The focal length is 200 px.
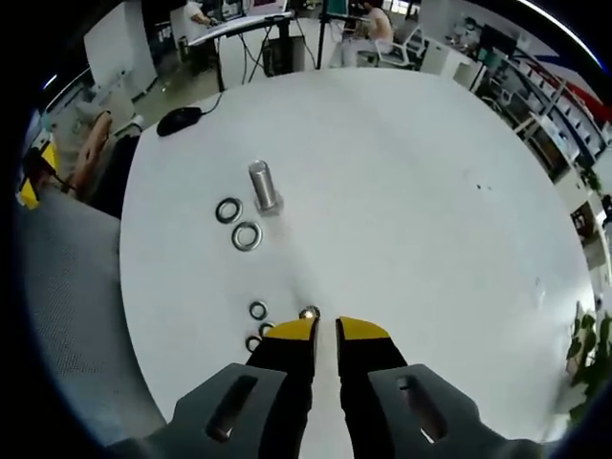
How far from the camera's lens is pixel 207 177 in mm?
251

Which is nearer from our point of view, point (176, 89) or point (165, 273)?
point (165, 273)

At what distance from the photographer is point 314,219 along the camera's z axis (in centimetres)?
22.8

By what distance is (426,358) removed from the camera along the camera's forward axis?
163 millimetres

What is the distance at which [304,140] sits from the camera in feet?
0.94

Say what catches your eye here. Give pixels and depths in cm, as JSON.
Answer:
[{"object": "big bolt", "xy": [263, 186], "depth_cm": 19.0}]

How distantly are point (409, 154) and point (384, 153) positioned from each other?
46 mm

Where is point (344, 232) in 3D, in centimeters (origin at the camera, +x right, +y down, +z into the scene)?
(2.8, 0.5, 22.3)

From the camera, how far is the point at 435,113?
37.0cm

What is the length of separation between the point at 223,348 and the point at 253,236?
0.415ft

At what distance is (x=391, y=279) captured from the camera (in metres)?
0.20

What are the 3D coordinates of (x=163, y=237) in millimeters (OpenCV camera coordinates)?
(-204, 12, 208)

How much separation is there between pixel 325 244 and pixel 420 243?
11.4 cm

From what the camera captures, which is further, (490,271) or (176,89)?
(176,89)

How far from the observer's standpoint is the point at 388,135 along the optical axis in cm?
30.6

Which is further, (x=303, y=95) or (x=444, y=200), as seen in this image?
(x=303, y=95)

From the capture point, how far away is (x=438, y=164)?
0.28m

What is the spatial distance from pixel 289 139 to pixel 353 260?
0.670 feet
